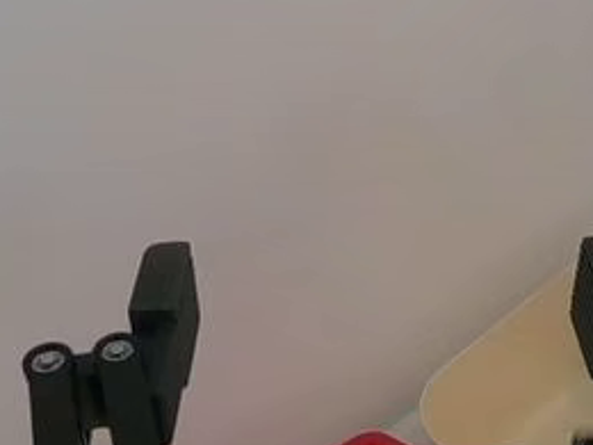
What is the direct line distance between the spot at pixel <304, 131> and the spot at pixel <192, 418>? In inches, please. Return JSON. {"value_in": 6.4}
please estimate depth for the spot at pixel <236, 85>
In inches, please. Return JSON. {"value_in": 17.8}
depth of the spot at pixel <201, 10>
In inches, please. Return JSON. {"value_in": 16.6}
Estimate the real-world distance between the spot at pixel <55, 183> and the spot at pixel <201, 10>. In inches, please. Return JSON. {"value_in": 4.1}
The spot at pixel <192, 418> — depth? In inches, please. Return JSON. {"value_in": 19.1}
